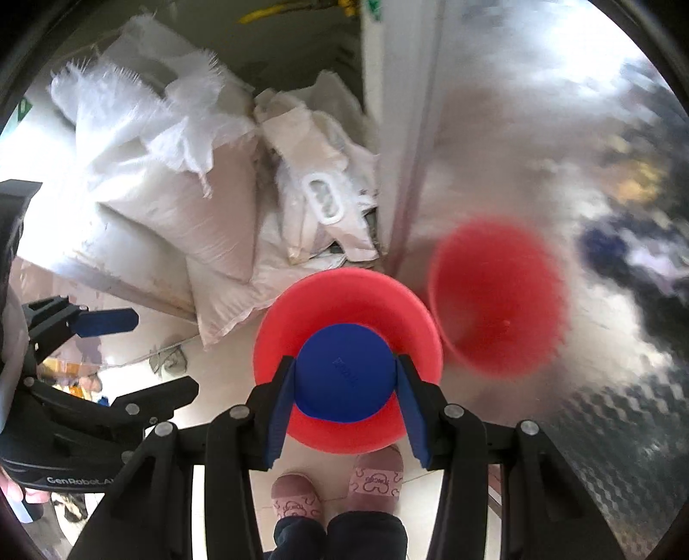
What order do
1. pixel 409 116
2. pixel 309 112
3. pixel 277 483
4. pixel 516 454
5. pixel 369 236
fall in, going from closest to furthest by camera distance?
pixel 516 454, pixel 409 116, pixel 309 112, pixel 369 236, pixel 277 483

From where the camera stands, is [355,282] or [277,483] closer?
[355,282]

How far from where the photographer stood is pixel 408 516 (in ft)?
1.387

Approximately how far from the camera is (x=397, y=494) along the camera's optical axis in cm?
41.7

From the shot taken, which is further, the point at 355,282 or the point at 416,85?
the point at 355,282

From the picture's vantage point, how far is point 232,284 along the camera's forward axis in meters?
0.418

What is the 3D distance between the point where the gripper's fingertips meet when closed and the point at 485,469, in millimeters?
88

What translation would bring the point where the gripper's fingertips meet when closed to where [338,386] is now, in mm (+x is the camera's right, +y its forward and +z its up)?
(-5, -22, -3)

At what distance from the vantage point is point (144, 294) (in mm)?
293

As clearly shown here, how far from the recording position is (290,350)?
14.83 inches

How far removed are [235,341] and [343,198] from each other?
0.412 meters

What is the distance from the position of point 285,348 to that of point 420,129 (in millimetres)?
319

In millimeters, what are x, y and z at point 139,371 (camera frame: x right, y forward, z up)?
(-582, 546, -217)

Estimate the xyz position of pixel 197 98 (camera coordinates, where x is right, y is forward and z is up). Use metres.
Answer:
(-0.133, 0.157, 0.173)

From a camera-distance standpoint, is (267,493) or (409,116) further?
(267,493)

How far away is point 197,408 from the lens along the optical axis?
0.521 metres

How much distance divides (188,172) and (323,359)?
0.238 meters

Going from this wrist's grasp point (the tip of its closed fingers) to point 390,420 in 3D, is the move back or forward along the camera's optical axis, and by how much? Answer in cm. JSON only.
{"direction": "forward", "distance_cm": 17.2}

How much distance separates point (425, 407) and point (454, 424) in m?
0.013

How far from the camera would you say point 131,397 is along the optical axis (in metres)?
0.083

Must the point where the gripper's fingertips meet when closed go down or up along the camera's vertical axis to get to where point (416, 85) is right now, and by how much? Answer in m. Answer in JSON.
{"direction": "up", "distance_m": 0.154}

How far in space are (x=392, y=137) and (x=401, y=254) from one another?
0.163 meters

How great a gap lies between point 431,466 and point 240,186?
35.1 centimetres

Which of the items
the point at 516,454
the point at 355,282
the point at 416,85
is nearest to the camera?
the point at 516,454

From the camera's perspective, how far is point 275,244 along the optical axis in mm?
428

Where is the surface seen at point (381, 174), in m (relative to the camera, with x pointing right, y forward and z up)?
(0.033, 0.234, 0.115)

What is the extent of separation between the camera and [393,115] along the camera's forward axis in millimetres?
152
